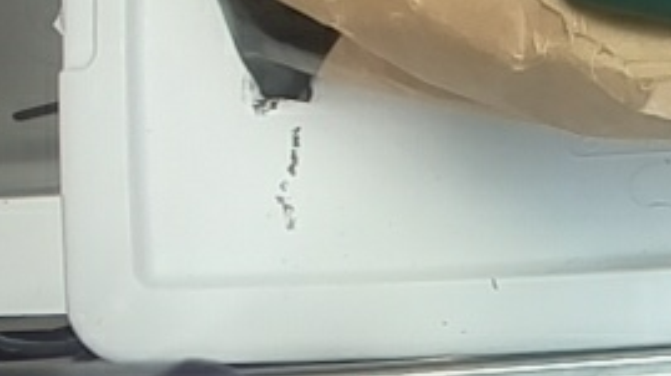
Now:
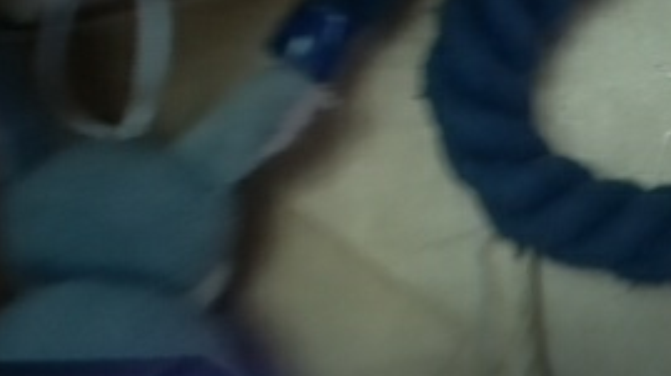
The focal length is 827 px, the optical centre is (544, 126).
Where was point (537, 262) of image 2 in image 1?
out of view
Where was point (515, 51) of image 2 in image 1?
out of view
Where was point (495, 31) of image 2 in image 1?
out of view
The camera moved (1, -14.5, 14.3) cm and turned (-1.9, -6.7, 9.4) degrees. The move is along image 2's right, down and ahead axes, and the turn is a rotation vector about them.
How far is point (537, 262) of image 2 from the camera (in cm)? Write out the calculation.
Same point in image 1: out of view, so can't triangulate
Depth by eye ≈ 15.1 cm
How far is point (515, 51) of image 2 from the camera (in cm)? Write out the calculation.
Same point in image 1: out of view, so can't triangulate
Depth by eye ≈ 13.2 cm
